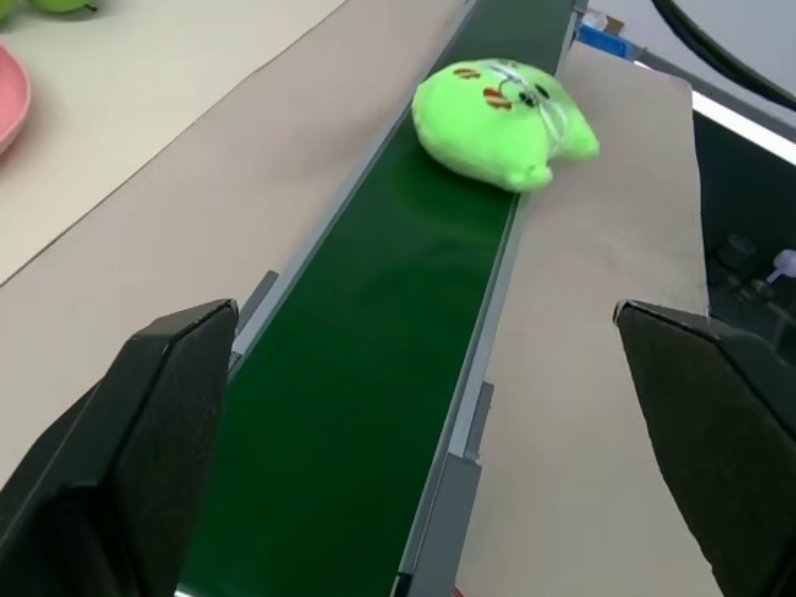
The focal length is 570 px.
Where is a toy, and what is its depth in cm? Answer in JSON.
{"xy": [500, 119], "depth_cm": 27.9}
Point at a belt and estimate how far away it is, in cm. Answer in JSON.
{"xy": [377, 356], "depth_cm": 21.8}
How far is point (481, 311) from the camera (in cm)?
24.6
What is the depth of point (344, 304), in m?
0.233
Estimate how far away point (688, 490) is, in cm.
8.1
